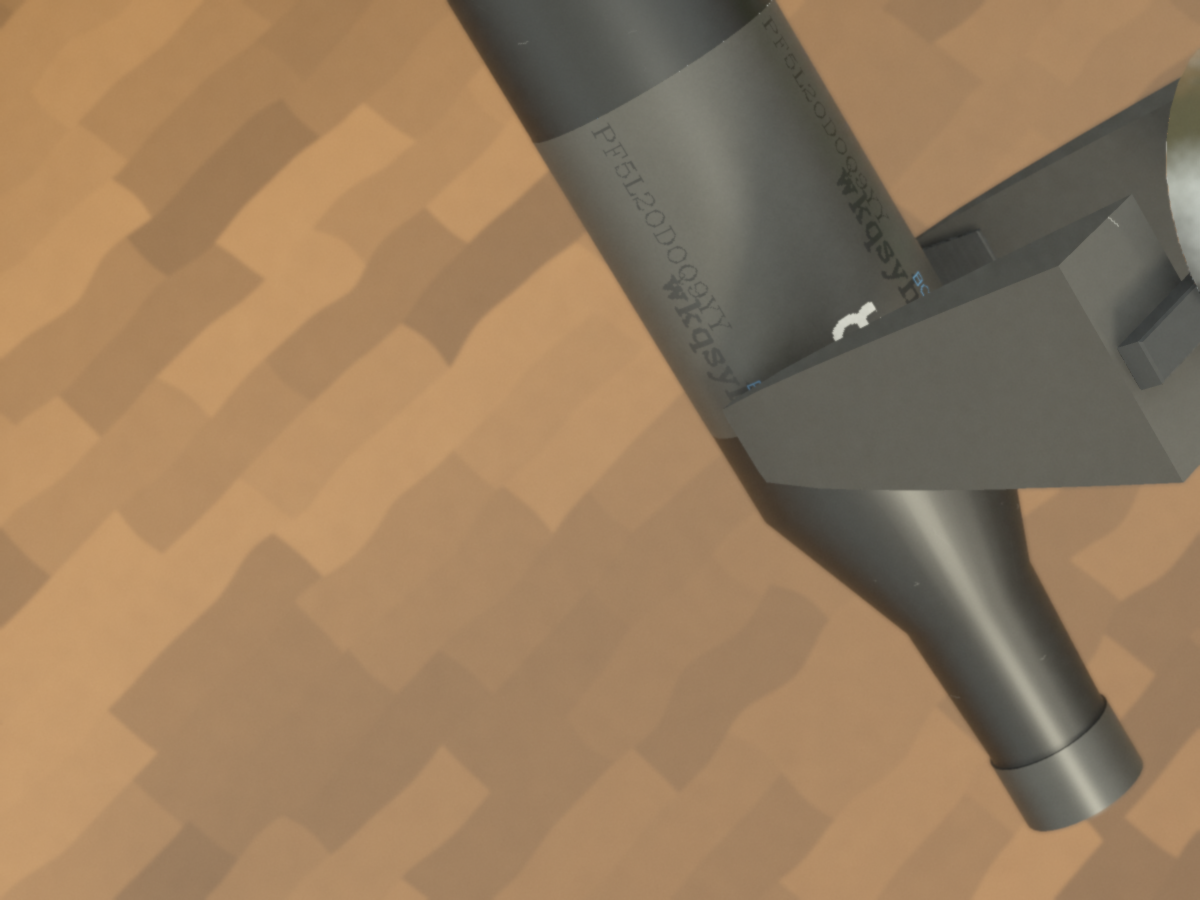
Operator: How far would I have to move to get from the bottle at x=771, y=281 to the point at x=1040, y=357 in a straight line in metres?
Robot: ~0.09 meters.
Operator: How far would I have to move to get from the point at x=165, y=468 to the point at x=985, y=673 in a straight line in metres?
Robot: ~1.23 meters.
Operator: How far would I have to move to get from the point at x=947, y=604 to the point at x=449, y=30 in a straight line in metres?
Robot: ~1.33 meters.
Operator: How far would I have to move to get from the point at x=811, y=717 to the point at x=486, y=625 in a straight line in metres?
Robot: ~0.19 meters.
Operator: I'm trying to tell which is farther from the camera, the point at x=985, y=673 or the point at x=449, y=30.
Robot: The point at x=449, y=30.
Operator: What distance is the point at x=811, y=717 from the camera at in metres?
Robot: ~1.83 meters.
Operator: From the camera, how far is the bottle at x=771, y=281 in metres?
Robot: ~0.66 meters.
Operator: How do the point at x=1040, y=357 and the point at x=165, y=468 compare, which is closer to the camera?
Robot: The point at x=1040, y=357.
